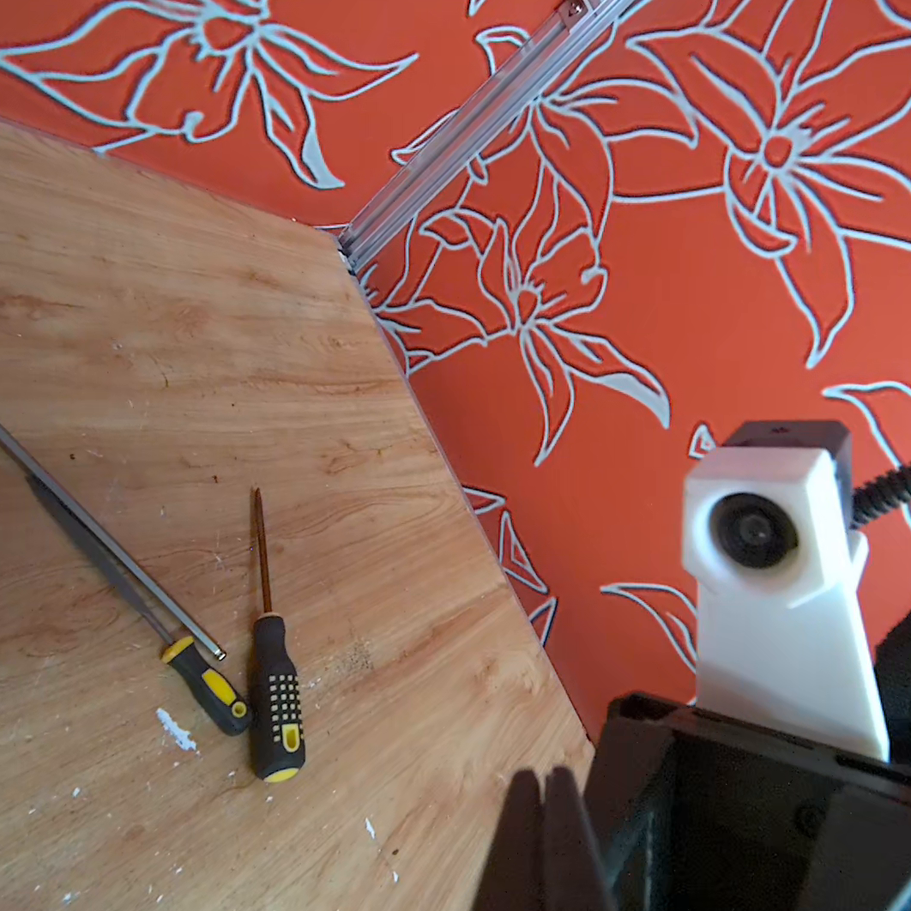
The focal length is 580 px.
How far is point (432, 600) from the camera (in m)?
0.54
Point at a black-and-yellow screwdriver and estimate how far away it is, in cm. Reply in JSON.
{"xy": [275, 690], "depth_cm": 34.7}
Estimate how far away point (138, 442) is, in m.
0.38
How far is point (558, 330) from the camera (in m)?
0.69
